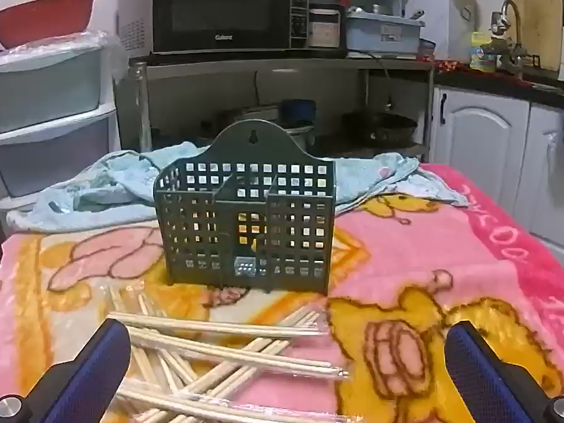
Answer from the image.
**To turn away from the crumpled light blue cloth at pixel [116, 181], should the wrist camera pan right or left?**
Right.

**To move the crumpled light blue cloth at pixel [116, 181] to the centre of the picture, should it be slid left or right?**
Right.

